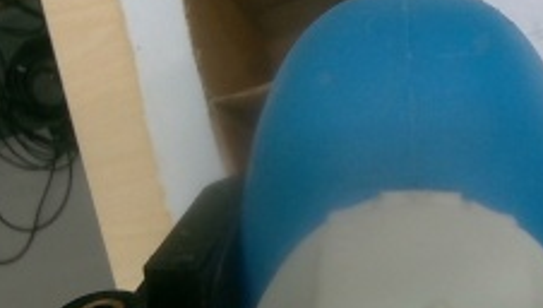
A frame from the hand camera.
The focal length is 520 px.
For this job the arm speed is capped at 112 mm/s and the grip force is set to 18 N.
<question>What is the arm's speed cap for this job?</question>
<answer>The arm speed is capped at 112 mm/s.</answer>
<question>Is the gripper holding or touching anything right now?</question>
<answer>It appears to be holding a rounded blue object with an off-white area on it.</answer>
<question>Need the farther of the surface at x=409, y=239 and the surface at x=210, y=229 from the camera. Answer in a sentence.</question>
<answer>The surface at x=210, y=229 is deeper.</answer>
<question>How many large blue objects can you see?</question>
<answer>There is one large blue object.</answer>
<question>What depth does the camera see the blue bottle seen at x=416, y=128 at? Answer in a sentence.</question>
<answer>It's about 0.069 m away.</answer>
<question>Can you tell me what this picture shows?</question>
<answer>A close-up of a rounded blue and off-white object beside a black gripper part, with a brown compartment and a pale wooden edge behind it and dark cables on the grey floor at the left.</answer>
